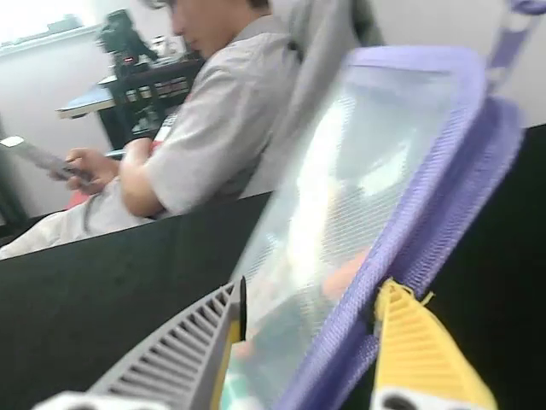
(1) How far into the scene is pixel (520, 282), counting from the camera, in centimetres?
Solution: Approximately 27.4 cm.
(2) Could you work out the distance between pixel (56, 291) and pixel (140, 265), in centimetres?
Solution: Approximately 8.5 cm.
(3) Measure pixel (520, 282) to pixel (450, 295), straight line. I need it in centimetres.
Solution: Approximately 5.0 cm.
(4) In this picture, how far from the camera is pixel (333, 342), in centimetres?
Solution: Approximately 13.2 cm.
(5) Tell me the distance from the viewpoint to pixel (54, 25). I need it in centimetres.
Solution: Approximately 212.3 cm.
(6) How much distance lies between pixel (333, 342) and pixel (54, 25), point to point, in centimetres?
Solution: Approximately 251.9 cm.
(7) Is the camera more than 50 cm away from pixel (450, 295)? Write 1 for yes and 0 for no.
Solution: 0
